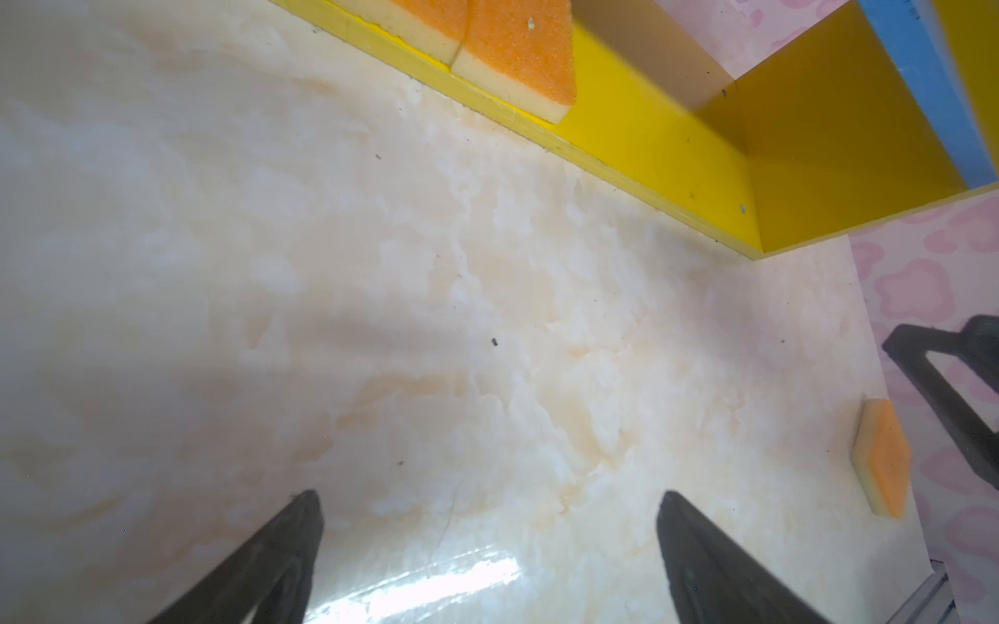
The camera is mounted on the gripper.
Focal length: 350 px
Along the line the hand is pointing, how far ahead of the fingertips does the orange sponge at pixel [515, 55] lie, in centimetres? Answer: 15.7 cm
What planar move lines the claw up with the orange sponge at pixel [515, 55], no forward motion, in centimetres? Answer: 1.8 cm to the right and 11.8 cm up
